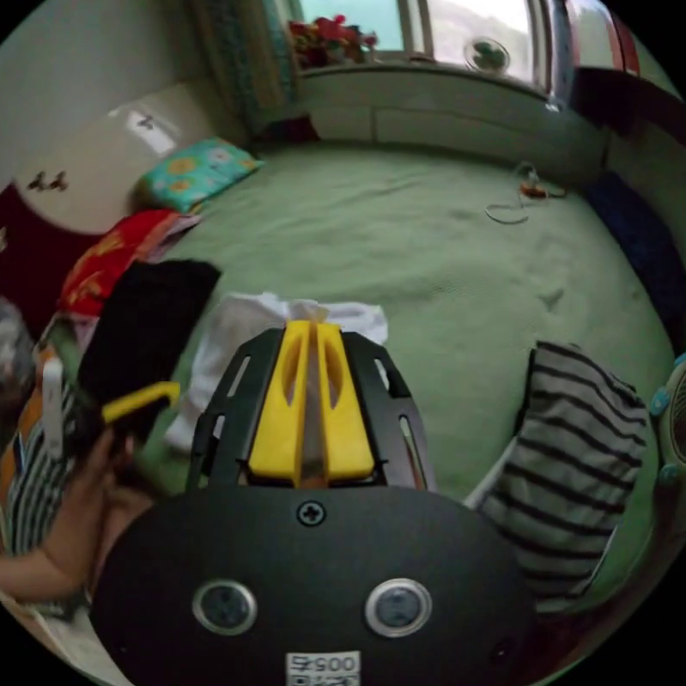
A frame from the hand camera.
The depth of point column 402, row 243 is 55cm.
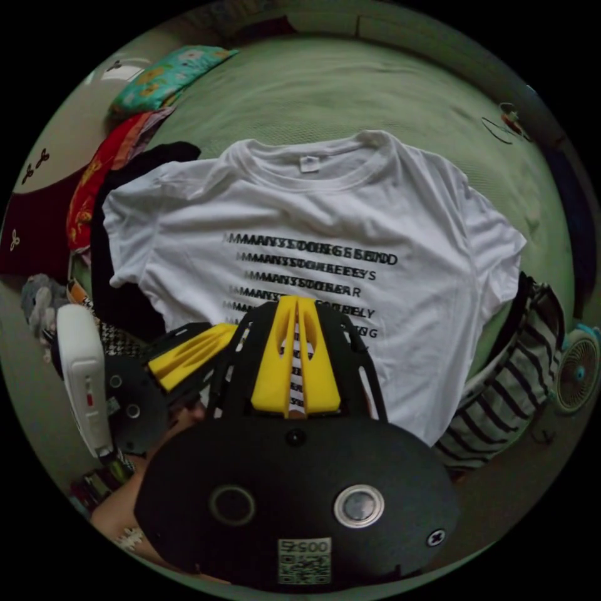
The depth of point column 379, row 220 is 21cm.
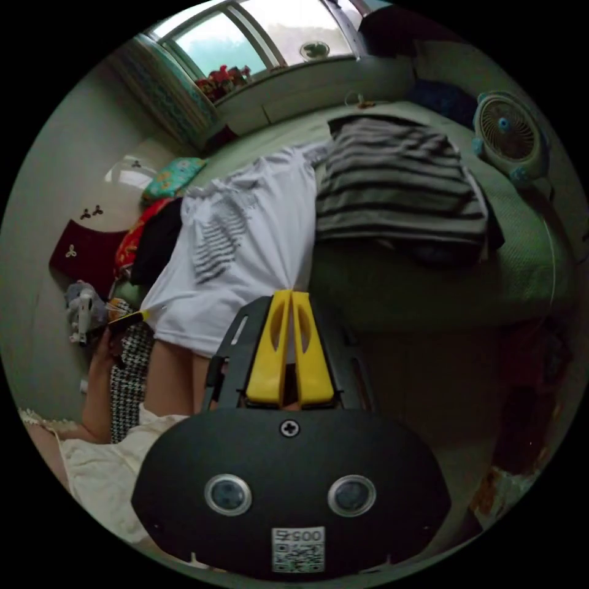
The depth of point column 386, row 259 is 24cm.
